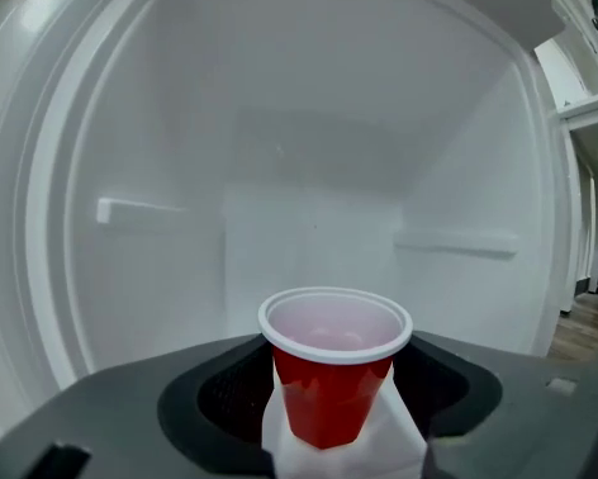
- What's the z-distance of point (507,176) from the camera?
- Around 0.075 m.
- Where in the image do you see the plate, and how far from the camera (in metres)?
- I can't answer that: there isn't a plate in the photo.
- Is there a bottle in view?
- No.
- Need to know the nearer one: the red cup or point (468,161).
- The red cup.
